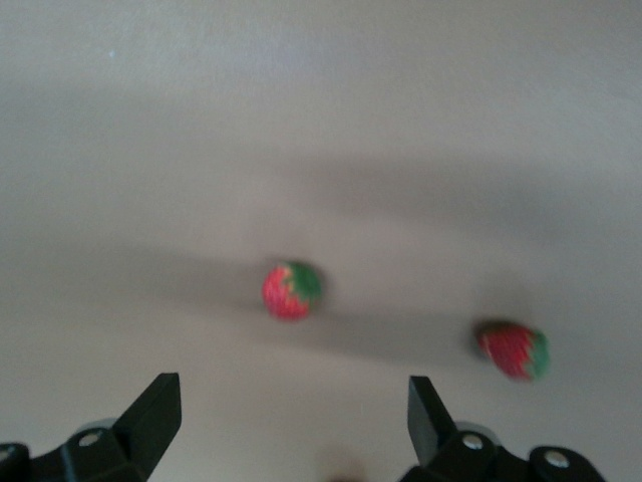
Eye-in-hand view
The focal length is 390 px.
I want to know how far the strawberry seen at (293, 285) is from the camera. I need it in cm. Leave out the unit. 21.1
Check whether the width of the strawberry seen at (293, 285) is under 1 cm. no
